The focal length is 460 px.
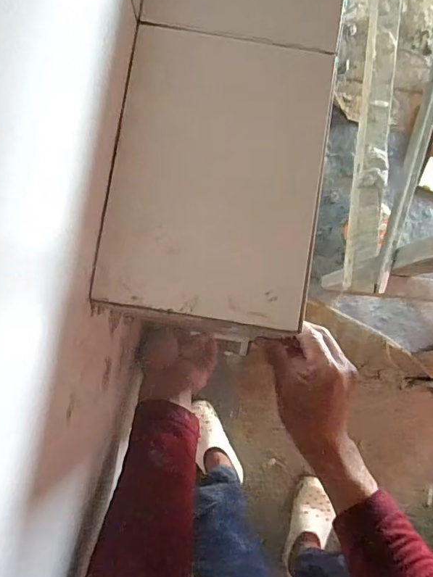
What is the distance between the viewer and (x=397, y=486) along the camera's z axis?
1.200 meters

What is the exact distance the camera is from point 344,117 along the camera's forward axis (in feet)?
4.203

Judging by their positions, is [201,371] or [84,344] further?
[201,371]

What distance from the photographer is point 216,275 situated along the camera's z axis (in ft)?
1.037

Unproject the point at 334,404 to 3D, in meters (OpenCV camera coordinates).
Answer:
(0.108, 0.107, 0.416)

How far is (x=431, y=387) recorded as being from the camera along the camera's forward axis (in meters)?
1.215

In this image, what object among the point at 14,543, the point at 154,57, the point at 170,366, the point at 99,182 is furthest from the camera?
the point at 170,366

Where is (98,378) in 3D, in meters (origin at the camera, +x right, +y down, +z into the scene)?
(-0.096, 0.073, 0.377)

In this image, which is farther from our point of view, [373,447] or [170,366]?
[373,447]

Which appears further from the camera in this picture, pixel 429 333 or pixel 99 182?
pixel 429 333

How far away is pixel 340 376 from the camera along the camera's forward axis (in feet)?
1.349

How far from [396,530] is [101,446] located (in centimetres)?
27.2

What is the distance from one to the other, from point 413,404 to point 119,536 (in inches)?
40.87

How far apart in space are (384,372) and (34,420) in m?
1.139

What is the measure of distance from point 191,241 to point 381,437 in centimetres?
110.5

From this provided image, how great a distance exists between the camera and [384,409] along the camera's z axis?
122.8 centimetres

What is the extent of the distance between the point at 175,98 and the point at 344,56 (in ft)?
3.948

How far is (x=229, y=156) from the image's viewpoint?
1.075 ft

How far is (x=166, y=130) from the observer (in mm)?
328

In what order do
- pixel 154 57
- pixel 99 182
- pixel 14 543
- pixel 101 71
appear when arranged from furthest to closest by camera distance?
1. pixel 154 57
2. pixel 99 182
3. pixel 101 71
4. pixel 14 543

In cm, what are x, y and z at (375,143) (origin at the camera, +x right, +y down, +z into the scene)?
(30.3, -27.5, 88.8)

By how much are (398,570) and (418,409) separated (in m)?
0.929

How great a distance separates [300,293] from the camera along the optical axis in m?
0.316
